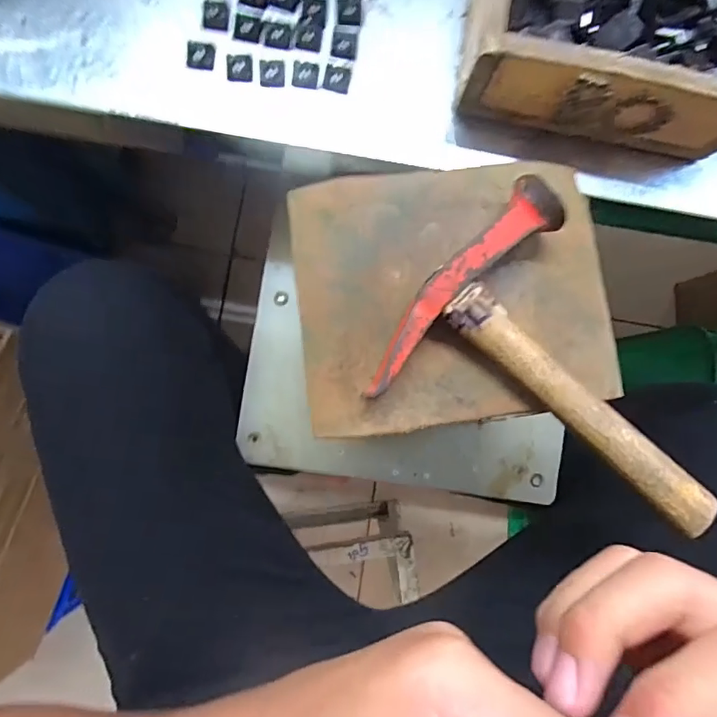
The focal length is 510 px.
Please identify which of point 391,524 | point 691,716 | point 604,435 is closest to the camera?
point 691,716

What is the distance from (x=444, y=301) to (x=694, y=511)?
0.18m

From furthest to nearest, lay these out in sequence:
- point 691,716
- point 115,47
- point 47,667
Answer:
point 47,667
point 115,47
point 691,716

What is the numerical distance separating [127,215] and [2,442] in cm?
66.7

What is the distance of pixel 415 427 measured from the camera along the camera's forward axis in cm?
28.8

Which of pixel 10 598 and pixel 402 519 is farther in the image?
pixel 402 519

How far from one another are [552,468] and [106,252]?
0.98 meters

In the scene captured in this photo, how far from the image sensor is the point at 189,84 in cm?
33.6

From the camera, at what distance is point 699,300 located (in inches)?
46.66

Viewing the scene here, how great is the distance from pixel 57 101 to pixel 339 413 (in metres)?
0.27

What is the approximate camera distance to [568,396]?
0.909 feet

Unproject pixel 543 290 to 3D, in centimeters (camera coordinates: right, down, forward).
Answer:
(11.0, -4.0, 30.1)

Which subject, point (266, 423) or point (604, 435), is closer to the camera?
point (604, 435)

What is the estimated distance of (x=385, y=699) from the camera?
126 mm

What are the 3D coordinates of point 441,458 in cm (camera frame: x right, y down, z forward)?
(7.3, 8.7, 44.1)

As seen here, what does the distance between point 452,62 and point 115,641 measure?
49.0 centimetres

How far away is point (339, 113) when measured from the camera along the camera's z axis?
13.73 inches

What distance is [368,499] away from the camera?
3.714 ft

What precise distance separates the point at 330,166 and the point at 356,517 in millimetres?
846

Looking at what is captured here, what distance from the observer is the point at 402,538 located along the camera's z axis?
850 millimetres

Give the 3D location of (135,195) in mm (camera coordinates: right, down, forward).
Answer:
(-464, -340, 1053)

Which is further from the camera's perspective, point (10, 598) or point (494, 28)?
point (10, 598)

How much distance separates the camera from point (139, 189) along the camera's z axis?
3.445 ft
